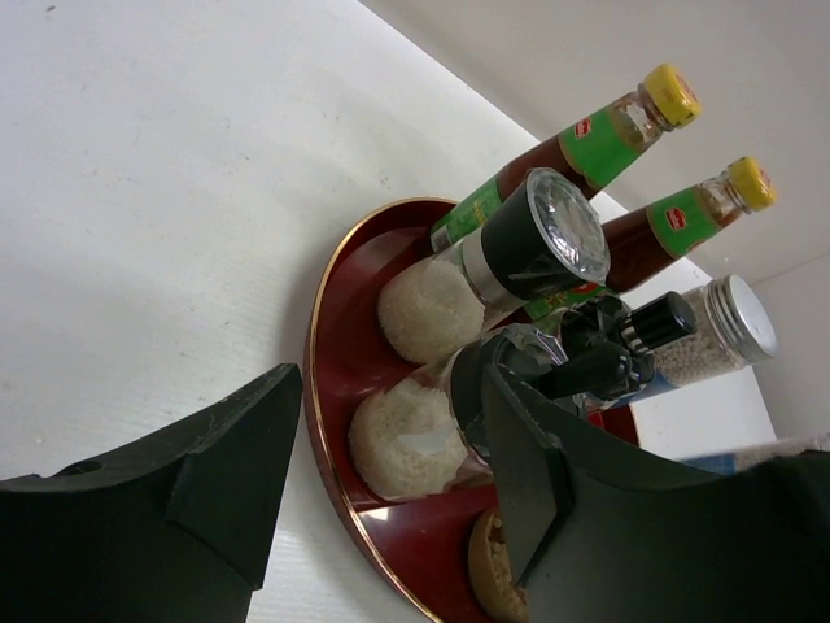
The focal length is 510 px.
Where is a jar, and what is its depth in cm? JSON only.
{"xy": [542, 247], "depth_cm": 22.9}
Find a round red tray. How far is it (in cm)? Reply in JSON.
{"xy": [413, 541], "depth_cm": 27.3}
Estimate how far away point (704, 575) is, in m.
0.04
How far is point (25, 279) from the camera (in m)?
0.21
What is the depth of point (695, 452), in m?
0.53
